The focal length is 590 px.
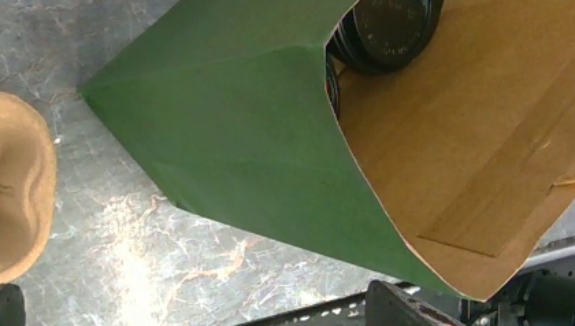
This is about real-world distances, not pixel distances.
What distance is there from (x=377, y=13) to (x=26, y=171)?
8.79 inches

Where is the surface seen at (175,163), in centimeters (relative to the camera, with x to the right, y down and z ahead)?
(-6.5, 0.0, 33.8)

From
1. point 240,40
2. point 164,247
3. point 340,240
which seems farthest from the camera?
point 164,247

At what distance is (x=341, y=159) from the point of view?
0.19 m

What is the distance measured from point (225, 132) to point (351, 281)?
0.31 meters

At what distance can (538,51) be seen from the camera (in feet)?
1.06

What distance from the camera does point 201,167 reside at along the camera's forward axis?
0.31 metres

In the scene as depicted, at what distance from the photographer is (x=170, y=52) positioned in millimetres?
279

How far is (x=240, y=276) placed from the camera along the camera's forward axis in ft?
1.52

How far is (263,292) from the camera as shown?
1.562ft

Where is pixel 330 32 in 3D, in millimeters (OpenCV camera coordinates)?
(11, -34, 165)

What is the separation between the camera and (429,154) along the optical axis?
0.31m

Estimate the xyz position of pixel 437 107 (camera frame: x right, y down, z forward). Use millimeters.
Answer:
(79, -29, 338)

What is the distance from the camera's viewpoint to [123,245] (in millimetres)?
412

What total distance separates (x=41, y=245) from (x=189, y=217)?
0.14m

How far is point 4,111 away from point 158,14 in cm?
15.4

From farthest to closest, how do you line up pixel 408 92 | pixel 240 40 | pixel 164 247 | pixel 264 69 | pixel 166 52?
1. pixel 164 247
2. pixel 408 92
3. pixel 166 52
4. pixel 240 40
5. pixel 264 69

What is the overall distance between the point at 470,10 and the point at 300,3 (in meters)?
0.22

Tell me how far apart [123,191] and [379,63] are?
19.1 cm

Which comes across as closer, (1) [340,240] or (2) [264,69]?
(2) [264,69]

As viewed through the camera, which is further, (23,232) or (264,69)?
(23,232)

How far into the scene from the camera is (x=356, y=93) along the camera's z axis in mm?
404
